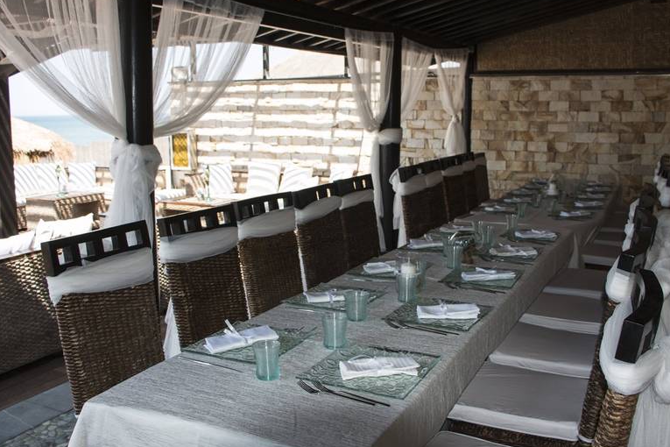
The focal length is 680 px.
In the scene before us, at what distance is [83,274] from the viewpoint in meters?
2.14

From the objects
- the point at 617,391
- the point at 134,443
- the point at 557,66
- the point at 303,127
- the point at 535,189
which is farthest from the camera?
the point at 303,127

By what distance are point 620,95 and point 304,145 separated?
4238 millimetres

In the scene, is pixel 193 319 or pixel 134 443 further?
pixel 193 319

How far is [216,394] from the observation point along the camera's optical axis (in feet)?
5.68

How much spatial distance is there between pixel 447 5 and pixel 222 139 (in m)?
4.87

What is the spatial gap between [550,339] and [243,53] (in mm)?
2777

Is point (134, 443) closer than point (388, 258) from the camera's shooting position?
Yes

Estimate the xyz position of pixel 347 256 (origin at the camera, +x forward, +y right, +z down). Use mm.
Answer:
(3842, 69, 186)

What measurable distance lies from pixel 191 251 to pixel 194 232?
78 millimetres

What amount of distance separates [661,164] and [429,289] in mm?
3604

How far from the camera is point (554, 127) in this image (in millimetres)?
8367

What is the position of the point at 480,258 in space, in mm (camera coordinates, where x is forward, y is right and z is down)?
(3250, 695, 169)

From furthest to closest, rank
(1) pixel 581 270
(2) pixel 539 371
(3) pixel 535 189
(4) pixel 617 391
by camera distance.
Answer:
1. (3) pixel 535 189
2. (1) pixel 581 270
3. (2) pixel 539 371
4. (4) pixel 617 391

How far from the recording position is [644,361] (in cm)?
138

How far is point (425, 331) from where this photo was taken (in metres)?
2.20

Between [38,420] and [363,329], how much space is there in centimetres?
183

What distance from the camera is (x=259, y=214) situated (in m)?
3.11

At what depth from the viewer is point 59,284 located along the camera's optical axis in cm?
208

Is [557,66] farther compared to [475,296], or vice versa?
[557,66]

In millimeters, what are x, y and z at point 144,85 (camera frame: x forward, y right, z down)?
(3827, -1080, -784)

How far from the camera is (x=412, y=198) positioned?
4.75 metres

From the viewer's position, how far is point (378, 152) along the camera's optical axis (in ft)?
21.8
